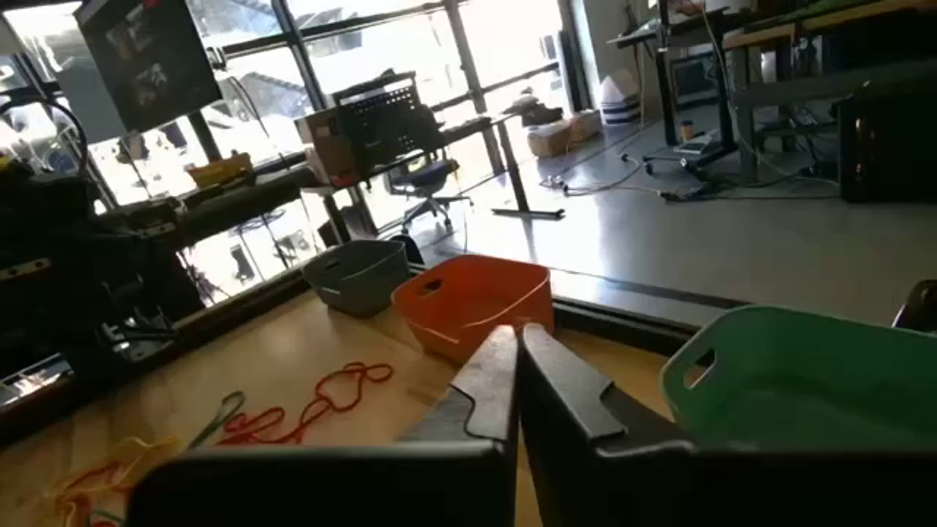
Imagine wiping the image blank with a sideways stroke beginning at the right border. Does the green basket near (817,382) vanish ahead of the centre point?
Yes.
Would turning the camera left reduce the error in centring the green basket near (817,382)?
No.
